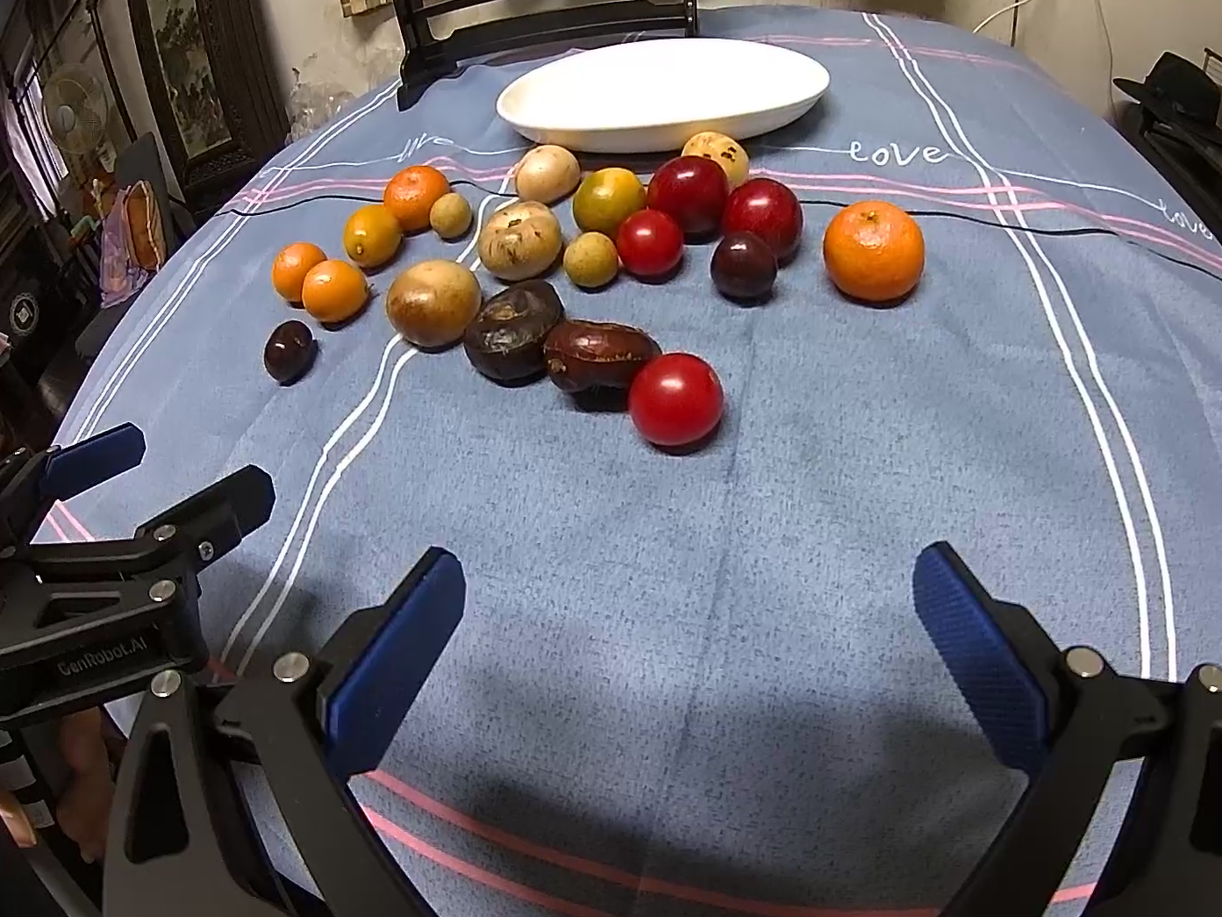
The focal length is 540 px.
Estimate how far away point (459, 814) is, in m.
0.104
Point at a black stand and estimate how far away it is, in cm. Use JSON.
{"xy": [432, 58], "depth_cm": 52.4}
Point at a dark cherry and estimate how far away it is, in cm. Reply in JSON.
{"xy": [291, 347], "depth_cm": 21.7}
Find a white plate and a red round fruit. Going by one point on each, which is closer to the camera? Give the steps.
White plate: at (642, 94), depth ~ 40.4 cm
Red round fruit: at (676, 395), depth ~ 17.3 cm
Comparison: 17.3 < 40.4
Closer to the camera: red round fruit
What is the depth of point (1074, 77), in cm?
88.9
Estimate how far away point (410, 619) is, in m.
0.079
